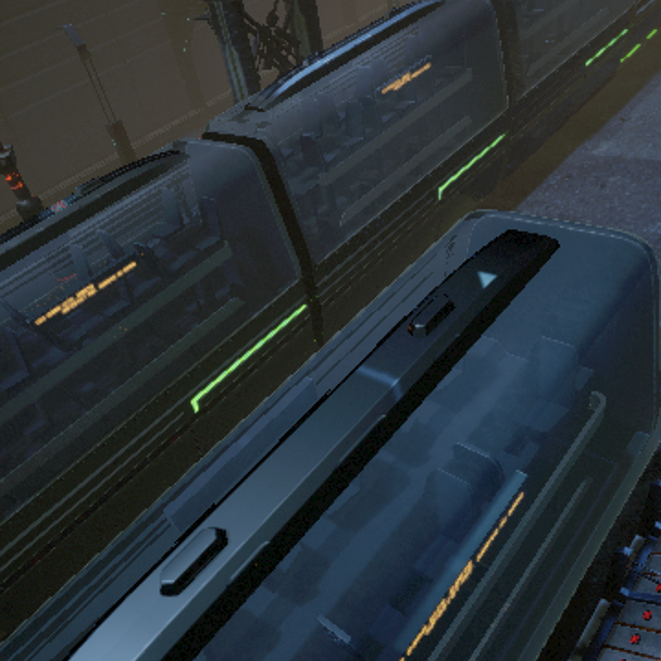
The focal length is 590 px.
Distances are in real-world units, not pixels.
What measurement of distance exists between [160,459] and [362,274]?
242 inches

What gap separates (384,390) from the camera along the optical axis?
451 centimetres

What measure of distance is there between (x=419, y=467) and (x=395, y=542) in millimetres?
968

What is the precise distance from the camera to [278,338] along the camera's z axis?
39.0 ft

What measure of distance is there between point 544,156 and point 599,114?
11.6 feet

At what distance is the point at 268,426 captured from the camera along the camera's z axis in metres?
5.50

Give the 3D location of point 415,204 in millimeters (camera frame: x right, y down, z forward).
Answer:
(1962, -2886, 14341)

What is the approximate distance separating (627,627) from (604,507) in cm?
192

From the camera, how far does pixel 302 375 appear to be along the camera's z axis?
14414 millimetres

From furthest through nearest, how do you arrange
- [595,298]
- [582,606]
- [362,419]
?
[582,606] > [595,298] > [362,419]

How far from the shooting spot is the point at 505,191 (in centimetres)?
1956

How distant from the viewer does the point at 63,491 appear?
8.90m

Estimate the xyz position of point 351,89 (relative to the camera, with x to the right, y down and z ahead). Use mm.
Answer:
(824, -10454, 27014)

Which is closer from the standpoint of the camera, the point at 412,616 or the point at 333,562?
the point at 412,616

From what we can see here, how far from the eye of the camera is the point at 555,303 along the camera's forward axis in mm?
7200

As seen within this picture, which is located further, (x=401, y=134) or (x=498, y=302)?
(x=401, y=134)

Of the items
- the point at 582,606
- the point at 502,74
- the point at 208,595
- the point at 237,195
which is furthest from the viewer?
the point at 502,74

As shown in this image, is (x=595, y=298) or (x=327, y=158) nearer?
(x=595, y=298)

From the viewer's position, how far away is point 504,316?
7.82m

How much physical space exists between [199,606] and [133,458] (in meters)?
6.93

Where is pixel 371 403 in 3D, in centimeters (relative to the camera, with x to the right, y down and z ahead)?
(30, 57, 443)

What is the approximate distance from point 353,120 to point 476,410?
26.8 ft

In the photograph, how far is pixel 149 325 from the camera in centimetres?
1172
